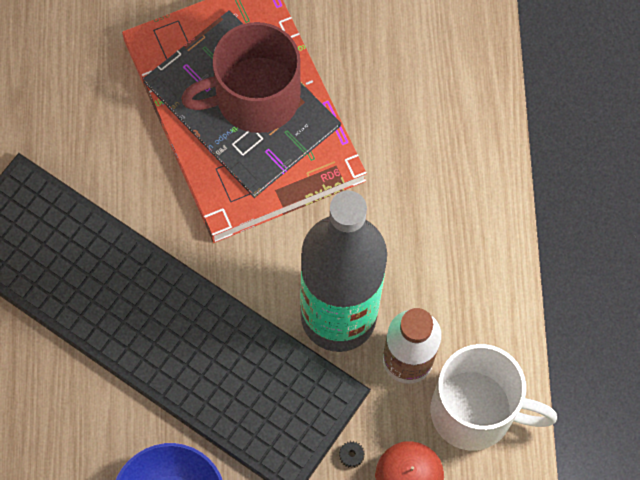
the mug located at column 482, row 398 depth from viewpoint: 4.9 feet
the gear located at column 355, row 450 depth from viewpoint: 4.8 feet
the keyboard located at column 168, row 329 depth from viewpoint: 4.9 feet
the bottle located at column 411, row 345 depth from viewpoint: 4.6 feet
the point at column 639, row 462 depth from viewpoint: 7.4 feet
the point at column 22, row 202 depth from viewpoint: 5.1 feet
camera-to-point at column 43, row 280 distance: 5.0 feet
